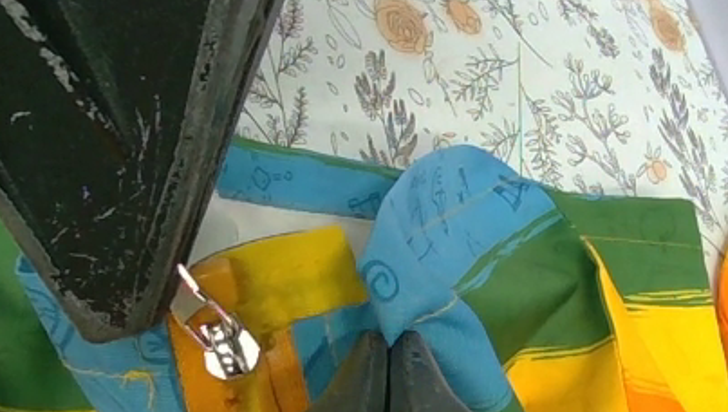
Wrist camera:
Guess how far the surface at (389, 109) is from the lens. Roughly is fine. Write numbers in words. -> three hundred nineteen millimetres
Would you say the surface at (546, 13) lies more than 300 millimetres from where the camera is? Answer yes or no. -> yes
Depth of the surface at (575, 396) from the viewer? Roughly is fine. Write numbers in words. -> two hundred sixty-six millimetres
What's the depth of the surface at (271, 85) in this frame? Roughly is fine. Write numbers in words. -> two hundred ninety-two millimetres
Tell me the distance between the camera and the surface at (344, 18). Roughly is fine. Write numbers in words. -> three hundred twenty-four millimetres
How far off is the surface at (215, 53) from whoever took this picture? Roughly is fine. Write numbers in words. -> one hundred seven millimetres
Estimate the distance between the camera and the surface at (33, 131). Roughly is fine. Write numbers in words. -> one hundred nineteen millimetres
